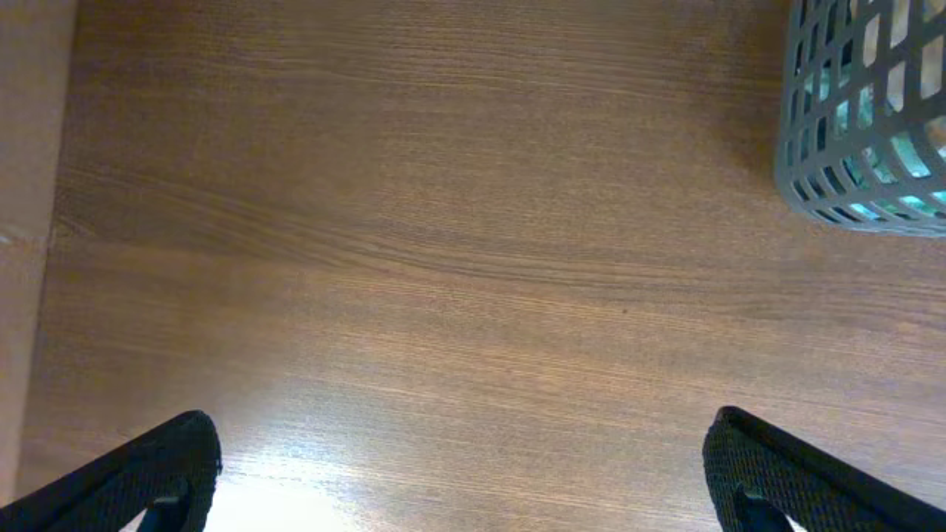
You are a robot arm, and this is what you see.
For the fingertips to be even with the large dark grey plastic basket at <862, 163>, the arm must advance 7in.
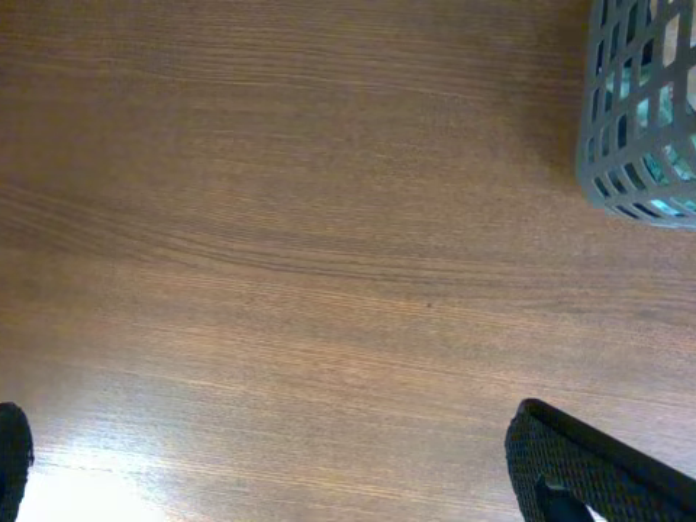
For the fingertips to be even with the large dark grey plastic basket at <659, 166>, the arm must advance 7in.
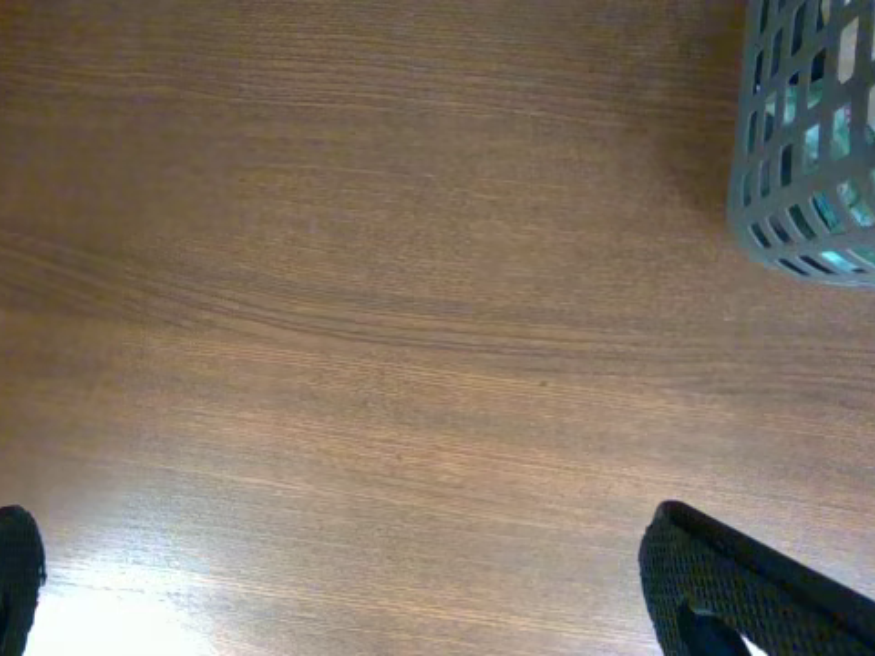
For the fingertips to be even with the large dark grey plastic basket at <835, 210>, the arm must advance 7in.
